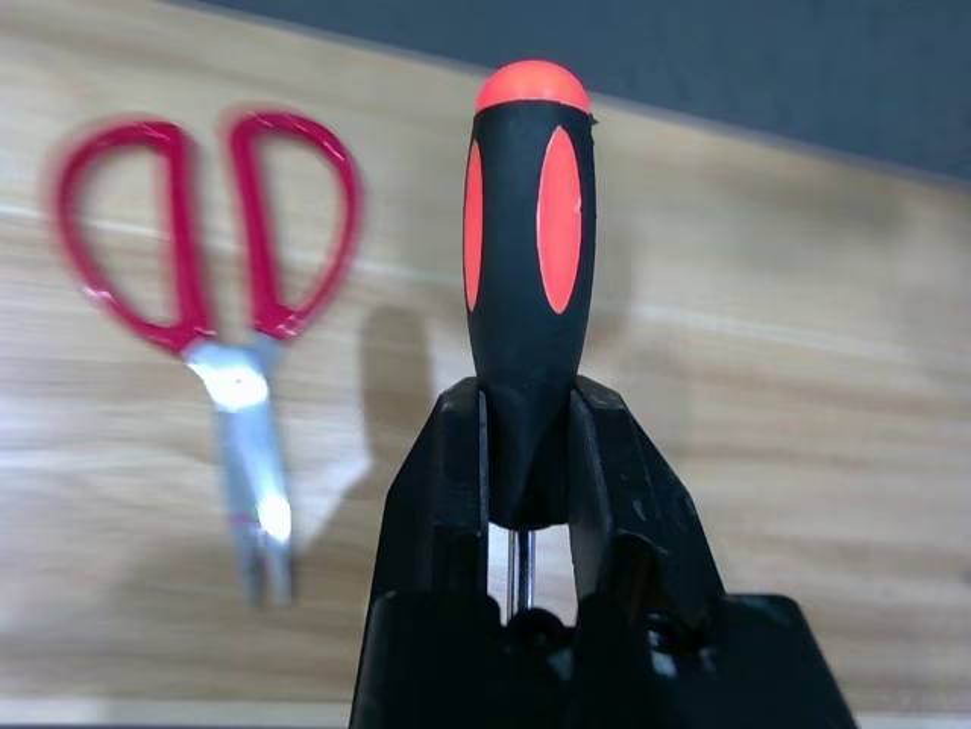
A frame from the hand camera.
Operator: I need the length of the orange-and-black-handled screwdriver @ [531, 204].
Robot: 90mm
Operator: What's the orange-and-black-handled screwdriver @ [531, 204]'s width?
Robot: 24mm
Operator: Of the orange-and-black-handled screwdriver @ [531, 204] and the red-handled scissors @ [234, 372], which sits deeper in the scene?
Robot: the red-handled scissors
